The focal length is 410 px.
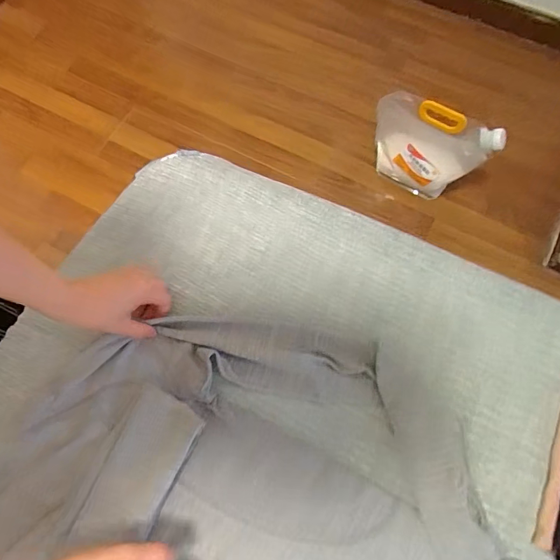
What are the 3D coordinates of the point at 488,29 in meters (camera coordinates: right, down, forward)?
(0.627, -0.753, 1.230)

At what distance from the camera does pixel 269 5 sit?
1.302 m

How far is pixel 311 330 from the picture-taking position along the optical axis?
49.4 cm

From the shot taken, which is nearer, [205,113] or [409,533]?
[409,533]

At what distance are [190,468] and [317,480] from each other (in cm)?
14.2

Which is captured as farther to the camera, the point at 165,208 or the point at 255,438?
the point at 165,208

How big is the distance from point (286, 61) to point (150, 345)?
99.2cm

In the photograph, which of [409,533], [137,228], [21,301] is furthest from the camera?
[137,228]

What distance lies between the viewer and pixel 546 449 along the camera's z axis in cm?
46.3

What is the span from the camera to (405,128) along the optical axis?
38.04 inches

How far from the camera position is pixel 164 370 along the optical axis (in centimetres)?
49.6

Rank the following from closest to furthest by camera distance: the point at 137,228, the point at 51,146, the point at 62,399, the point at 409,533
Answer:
the point at 409,533, the point at 62,399, the point at 137,228, the point at 51,146

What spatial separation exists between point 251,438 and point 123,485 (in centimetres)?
14.4

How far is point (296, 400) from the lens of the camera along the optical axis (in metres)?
0.484

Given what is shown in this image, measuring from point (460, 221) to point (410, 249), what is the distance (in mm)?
594

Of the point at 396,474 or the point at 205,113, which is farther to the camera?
the point at 205,113

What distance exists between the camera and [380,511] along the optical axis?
440 millimetres

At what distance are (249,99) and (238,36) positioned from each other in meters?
0.272

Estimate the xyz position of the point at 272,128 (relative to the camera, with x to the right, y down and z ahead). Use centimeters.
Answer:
(-2.0, -42.4, 114.5)

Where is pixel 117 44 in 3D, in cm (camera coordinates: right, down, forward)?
(-50.4, -72.9, 126.8)

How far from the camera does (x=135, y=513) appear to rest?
42.6cm

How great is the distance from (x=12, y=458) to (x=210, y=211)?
0.377m

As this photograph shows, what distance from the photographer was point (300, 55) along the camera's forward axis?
1197 mm
